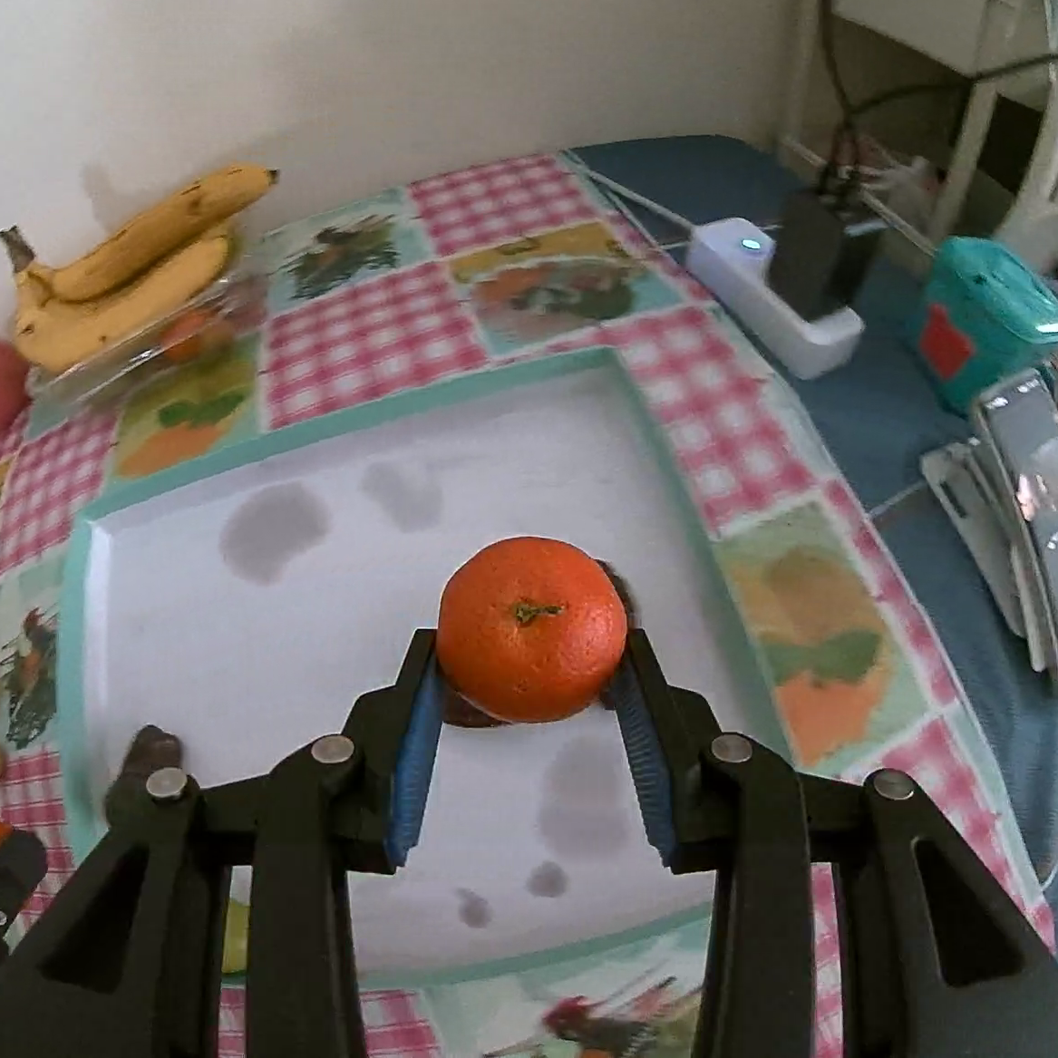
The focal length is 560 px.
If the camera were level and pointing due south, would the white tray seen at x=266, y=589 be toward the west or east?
east

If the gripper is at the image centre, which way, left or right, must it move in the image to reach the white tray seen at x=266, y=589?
left

